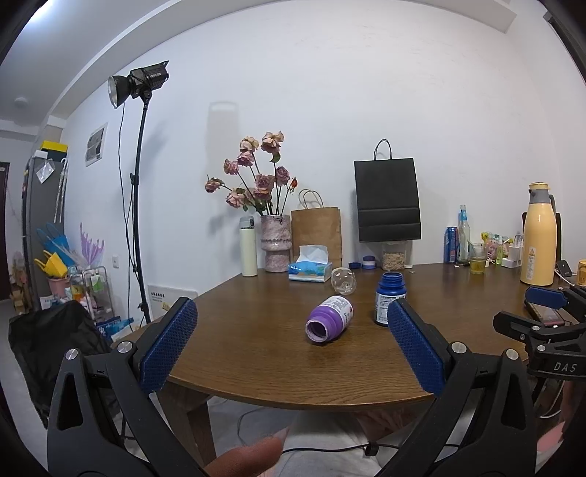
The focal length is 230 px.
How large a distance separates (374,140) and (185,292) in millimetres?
1260

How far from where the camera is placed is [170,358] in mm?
75

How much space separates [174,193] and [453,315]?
133.2 cm

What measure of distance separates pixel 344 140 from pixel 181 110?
981 millimetres

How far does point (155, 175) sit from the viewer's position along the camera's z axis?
1163mm

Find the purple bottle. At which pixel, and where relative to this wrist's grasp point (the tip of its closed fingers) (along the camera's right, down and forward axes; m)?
[330,319], offset (0.062, 0.102, 0.209)

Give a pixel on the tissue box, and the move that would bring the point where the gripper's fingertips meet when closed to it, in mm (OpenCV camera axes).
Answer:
(310, 272), offset (65, 96, 622)

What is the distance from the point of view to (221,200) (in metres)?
1.08

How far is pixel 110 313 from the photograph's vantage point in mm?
1302

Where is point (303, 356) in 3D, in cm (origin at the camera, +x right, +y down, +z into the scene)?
(1.9, 18.9, 31.3)

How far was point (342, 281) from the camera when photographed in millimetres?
595

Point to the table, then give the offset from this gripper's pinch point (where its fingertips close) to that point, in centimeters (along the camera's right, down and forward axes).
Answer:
(256, 367), offset (-5.0, 16.0, 15.5)

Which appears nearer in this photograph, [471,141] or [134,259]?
[471,141]

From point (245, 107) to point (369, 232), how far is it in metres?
0.86

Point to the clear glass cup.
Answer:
(343,281)

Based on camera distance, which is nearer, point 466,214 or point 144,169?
point 466,214

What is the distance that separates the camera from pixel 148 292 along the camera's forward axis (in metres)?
1.23

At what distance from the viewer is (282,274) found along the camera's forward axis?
89.0 centimetres

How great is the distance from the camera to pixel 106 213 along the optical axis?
50.62 inches

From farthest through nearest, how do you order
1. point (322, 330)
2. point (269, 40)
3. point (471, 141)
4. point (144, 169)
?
point (144, 169), point (269, 40), point (471, 141), point (322, 330)

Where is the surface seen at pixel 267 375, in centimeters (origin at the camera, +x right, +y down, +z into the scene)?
(-3.3, 19.5, 26.6)
